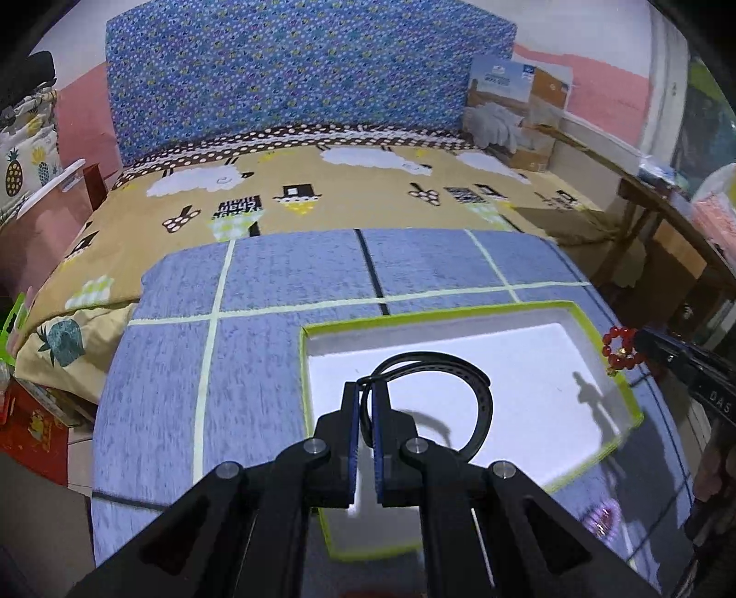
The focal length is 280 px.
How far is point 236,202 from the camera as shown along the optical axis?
21.01 inches

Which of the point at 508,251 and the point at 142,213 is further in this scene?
the point at 142,213

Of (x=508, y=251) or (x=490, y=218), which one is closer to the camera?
(x=508, y=251)

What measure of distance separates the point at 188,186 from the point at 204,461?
739mm

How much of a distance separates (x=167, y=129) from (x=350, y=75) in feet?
2.72

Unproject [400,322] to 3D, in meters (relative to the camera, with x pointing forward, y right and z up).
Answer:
(0.215, 0.028, -0.005)

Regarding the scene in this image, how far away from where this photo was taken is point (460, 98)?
106.5 cm

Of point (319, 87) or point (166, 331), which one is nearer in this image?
point (166, 331)

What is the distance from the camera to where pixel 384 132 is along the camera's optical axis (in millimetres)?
1066

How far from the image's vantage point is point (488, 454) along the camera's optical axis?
0.17 meters

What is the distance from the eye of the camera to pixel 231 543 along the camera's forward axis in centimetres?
4.6

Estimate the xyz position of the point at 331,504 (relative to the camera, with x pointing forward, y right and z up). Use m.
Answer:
(0.064, -0.009, -0.051)

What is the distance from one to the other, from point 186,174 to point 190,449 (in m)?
0.87

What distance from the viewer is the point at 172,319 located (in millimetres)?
226

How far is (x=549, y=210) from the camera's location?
691 mm

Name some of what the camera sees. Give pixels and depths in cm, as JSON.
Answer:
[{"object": "shallow white green-rimmed tray", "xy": [529, 363], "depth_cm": 22.7}]

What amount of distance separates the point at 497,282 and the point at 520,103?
3.581 ft

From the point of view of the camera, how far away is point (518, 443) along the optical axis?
17.5 cm
